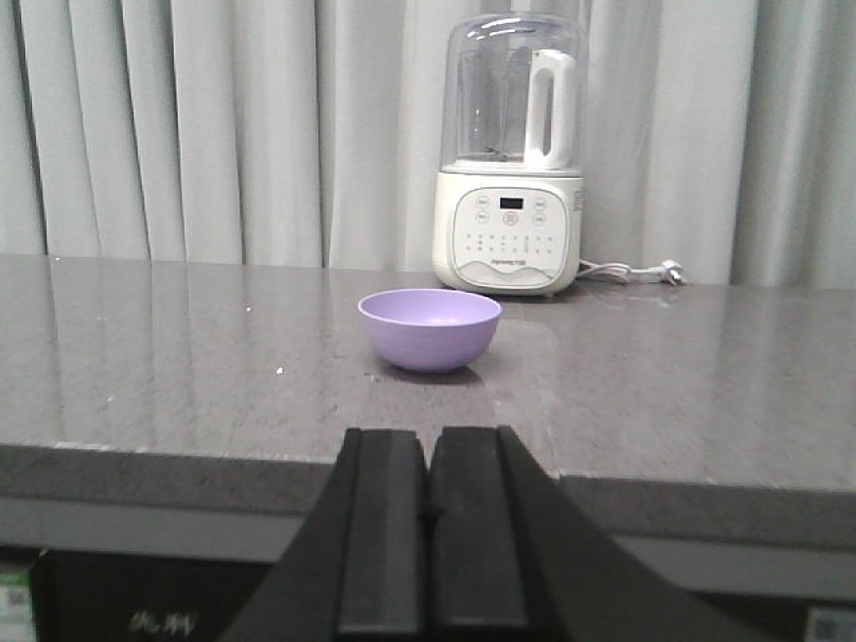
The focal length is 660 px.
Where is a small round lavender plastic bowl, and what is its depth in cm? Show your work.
Location: (425, 331)
Opposite edges: (367, 331), (494, 331)
Size in the image = 494 − 367 = 127 px
Actual size ≈ 11.2 cm
Distance from the camera = focal length × actual size / size in the image = 660 × 11.2 / 127 = 58.2 cm
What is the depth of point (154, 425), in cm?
49.0
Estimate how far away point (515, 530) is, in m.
0.09
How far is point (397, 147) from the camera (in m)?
1.04
